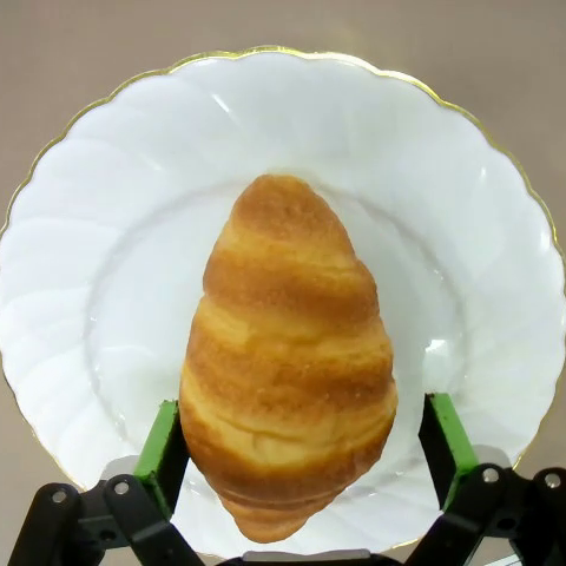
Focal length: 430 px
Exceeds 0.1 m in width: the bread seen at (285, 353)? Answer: nope
